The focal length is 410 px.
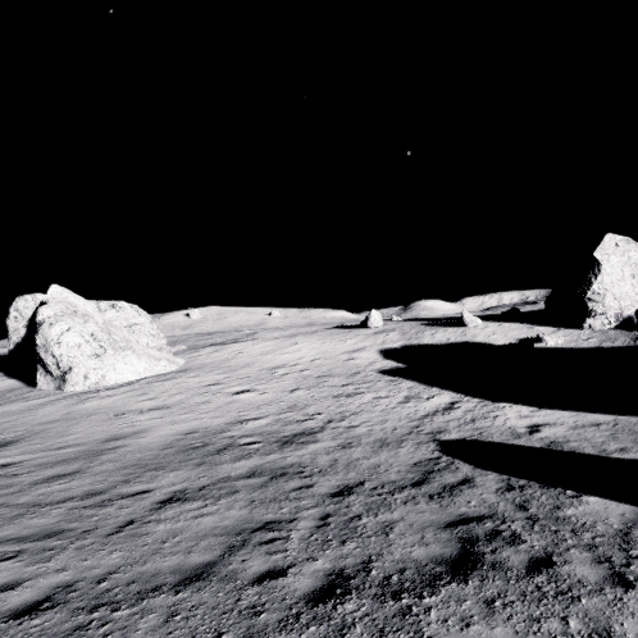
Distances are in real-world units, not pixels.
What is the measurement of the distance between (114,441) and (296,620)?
13.3m

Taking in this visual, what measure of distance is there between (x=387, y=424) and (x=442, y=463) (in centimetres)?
506

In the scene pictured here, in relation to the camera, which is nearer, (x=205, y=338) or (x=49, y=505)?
(x=49, y=505)

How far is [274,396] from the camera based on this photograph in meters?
22.4

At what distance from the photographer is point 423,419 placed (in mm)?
17098

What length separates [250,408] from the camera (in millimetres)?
20279

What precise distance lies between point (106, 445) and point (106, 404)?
27.6 ft

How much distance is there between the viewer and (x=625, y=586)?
16.6 feet

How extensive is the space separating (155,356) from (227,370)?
7136mm

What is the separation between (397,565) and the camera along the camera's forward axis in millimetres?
6171

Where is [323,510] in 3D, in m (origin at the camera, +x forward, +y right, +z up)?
(8.68, 0.12, -4.18)

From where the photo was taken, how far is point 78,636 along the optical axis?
512 cm

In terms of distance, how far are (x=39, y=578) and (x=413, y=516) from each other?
21.3 ft

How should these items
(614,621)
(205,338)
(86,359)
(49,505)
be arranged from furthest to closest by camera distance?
(205,338) → (86,359) → (49,505) → (614,621)

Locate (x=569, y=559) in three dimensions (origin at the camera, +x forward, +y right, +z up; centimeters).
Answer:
(589, 390, -377)

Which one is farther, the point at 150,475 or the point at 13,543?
the point at 150,475

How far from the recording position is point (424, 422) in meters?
16.7

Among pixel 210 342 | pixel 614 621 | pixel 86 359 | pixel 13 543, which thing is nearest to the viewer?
pixel 614 621

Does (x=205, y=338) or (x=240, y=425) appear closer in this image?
(x=240, y=425)

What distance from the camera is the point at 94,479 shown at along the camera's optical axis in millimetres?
11980

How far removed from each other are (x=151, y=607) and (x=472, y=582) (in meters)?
4.43

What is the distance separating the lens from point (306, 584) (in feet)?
19.1

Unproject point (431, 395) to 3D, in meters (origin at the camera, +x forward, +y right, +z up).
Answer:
(21.46, 6.09, -4.22)
